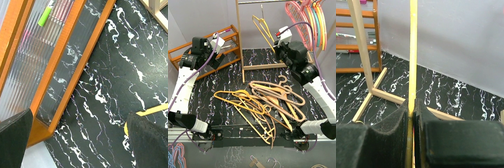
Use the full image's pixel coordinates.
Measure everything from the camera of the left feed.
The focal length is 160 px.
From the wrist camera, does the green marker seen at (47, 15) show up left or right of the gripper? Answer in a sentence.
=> Measured against the claw, the green marker seen at (47, 15) lies left.
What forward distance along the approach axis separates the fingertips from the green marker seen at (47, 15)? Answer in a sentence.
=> Ignoring sideways offset, the green marker seen at (47, 15) is ahead of the fingertips along the gripper's pointing direction by 10.4 in.
